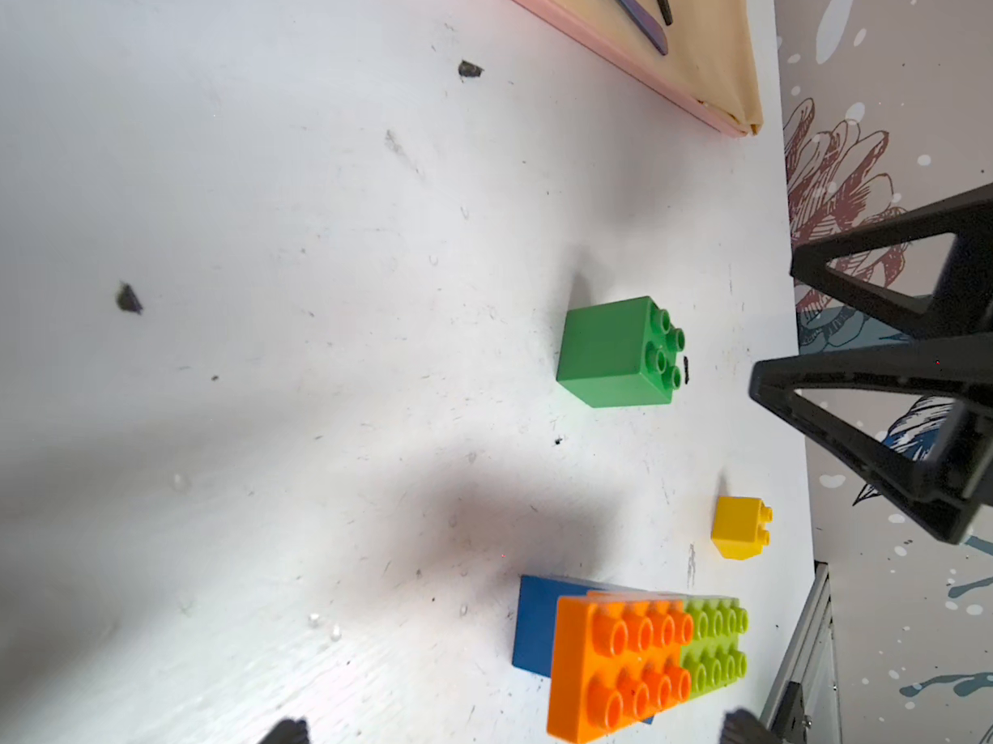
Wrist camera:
If a ripple spread out evenly in all directions from the camera, which object would it pass second, the long orange lego brick at x=617, y=676 or the green brick at x=622, y=342?
(A) the green brick
(B) the long orange lego brick
A
Suppose the long orange lego brick at x=617, y=676 and the green brick at x=622, y=342 were shifted, keeping their distances from the camera, so it looked straight through both. Which would be in front, the long orange lego brick at x=617, y=676 or the green brick at x=622, y=342?
(A) the green brick
(B) the long orange lego brick
B
Which of the long orange lego brick at x=617, y=676 or the green brick at x=622, y=342 sits with a smaller gap to the image's lower border?
(A) the green brick
(B) the long orange lego brick
B
